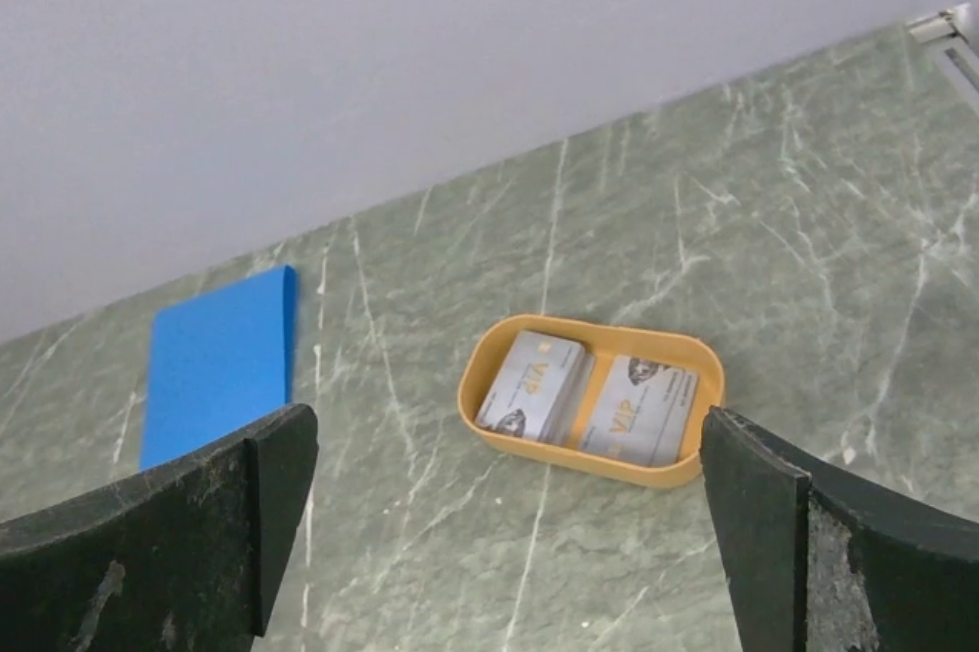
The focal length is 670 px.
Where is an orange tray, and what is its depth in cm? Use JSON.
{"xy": [671, 349], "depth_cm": 47.8}
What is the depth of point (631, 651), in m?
0.411
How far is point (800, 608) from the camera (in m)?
0.096
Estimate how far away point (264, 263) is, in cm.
72.7
